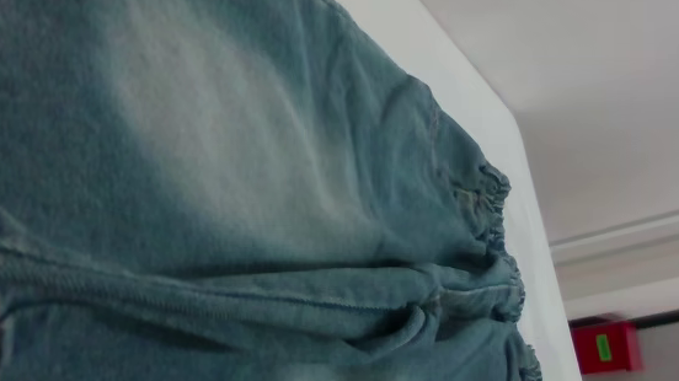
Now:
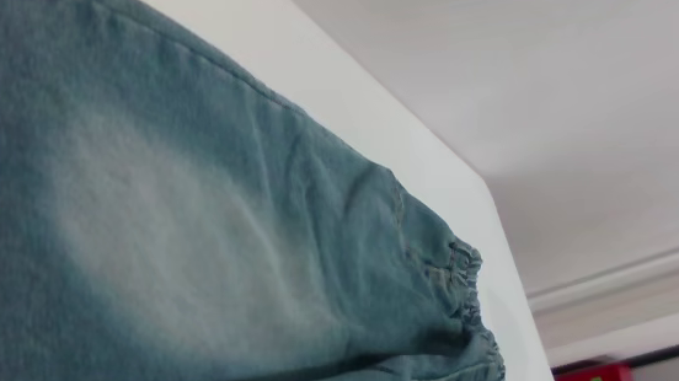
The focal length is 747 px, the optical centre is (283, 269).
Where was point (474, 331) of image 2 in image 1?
[497, 255]
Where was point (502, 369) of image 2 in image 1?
[522, 294]
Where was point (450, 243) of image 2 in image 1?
[481, 167]
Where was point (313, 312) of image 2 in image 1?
[346, 211]
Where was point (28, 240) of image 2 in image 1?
[84, 92]
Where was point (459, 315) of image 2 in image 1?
[484, 238]
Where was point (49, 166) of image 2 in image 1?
[104, 23]
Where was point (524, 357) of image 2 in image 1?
[541, 292]
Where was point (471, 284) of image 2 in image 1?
[498, 210]
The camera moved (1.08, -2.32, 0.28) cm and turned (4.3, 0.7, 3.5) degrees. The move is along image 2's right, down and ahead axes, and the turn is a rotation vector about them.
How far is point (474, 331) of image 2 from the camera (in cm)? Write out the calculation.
Match in image 1: (497, 255)
Lens distortion: small
Without the rotation = (497, 255) rotated by (-4.3, -0.7, -3.5) degrees = (488, 298)
Parallax in y = 298 − 331 = -33 px
Pixels from centre = 298 − 269 = 29 px
Depth = (focal length × move down − pixels from centre × move ahead) ÷ parallax = (747 × (-2.32) − 29 × 0.28) ÷ (-33) = (-1733.04 − 8.12) ÷ (-33) = -1741.16 ÷ (-33) = 52.8 cm
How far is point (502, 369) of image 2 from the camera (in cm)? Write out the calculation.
Match in image 1: (522, 294)
Lens distortion: small
Without the rotation = (522, 294) rotated by (-4.3, -0.7, -3.5) degrees = (516, 336)
Parallax in y = 336 − 369 = -33 px
Pixels from centre = 336 − 269 = 67 px
Depth = (focal length × move down − pixels from centre × move ahead) ÷ parallax = (747 × (-2.32) − 67 × 0.28) ÷ (-33) = (-1733.04 − 18.76) ÷ (-33) = -1751.8 ÷ (-33) = 53.1 cm
